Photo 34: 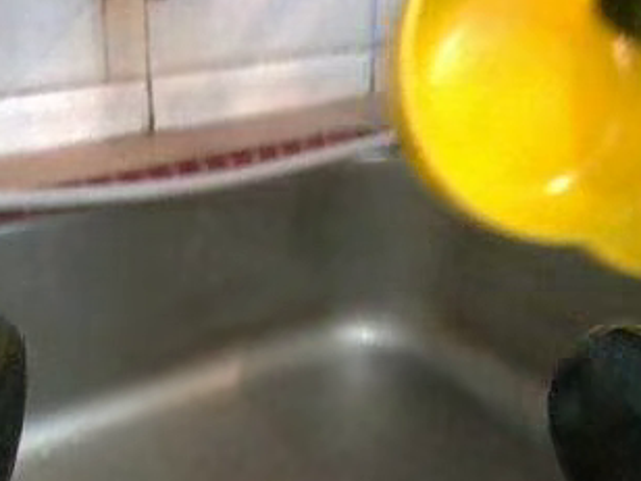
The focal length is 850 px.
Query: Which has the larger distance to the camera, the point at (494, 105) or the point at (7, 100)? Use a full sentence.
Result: Comparing the point at (494, 105) with the point at (7, 100), the object at greater depth is the point at (7, 100).
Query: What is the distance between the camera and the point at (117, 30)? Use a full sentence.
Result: The camera sees the point at (117, 30) at a depth of 0.540 m.
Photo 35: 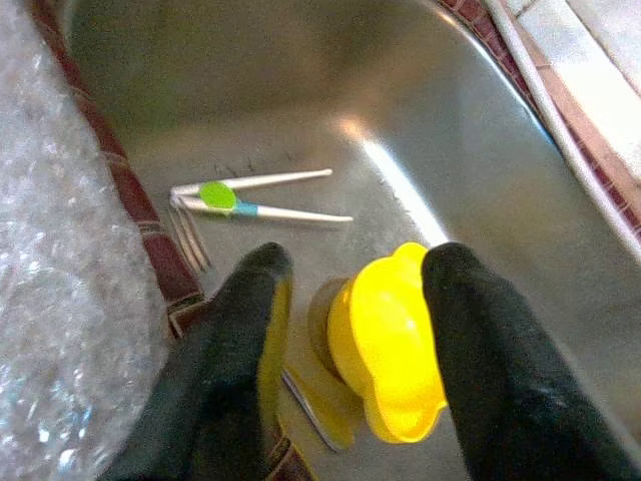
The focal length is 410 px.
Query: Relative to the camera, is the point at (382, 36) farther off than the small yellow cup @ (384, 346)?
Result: yep
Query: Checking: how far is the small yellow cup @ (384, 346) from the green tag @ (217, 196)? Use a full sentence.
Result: distance from the small yellow cup @ (384, 346) to the green tag @ (217, 196) is roughly 0.163 m
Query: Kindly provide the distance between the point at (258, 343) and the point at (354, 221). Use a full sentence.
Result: distance from the point at (258, 343) to the point at (354, 221) is roughly 0.304 m
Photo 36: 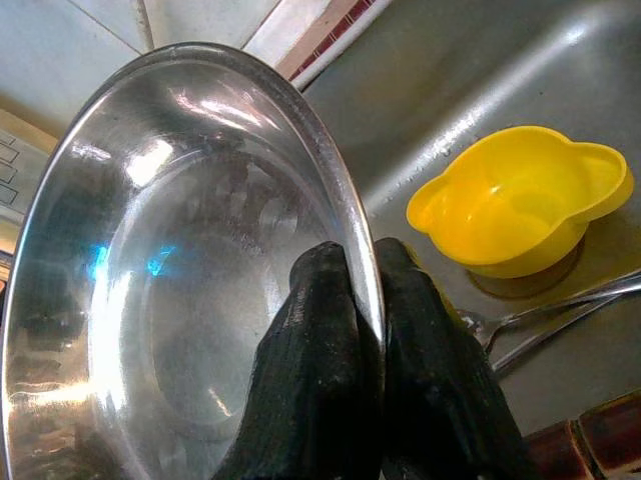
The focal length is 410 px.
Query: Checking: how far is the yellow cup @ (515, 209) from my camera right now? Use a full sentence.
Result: Looking through the camera, the yellow cup @ (515, 209) is about 0.296 m away.
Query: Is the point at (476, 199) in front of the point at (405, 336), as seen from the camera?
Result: nope
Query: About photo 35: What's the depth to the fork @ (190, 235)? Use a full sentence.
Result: The fork @ (190, 235) lies at roughly 0.285 m from the camera.
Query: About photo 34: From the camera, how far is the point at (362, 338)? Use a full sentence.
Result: Along the camera's viewing axis, the point at (362, 338) is 0.606 m out.
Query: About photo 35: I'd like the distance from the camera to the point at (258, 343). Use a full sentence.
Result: The z-distance from the camera to the point at (258, 343) is 0.065 m.
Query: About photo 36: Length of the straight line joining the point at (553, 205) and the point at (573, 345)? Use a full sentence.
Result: The estimated distance from the point at (573, 345) to the point at (553, 205) is 0.094 m.
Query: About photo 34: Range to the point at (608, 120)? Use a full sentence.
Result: Seen from the camera, the point at (608, 120) lies at a depth of 0.303 m.
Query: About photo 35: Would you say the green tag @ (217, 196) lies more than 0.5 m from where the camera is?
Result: nope
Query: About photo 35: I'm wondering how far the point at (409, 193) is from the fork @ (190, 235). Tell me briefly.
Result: Straight-line distance, the fork @ (190, 235) to the point at (409, 193): 0.215 m.
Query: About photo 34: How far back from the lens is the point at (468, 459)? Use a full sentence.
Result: Judging by eye, the point at (468, 459) is 0.519 m from the camera.
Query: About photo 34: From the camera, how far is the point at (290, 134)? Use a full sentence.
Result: The depth at the point at (290, 134) is 0.591 m.
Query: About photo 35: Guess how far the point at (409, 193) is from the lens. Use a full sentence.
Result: The depth at the point at (409, 193) is 0.394 m.
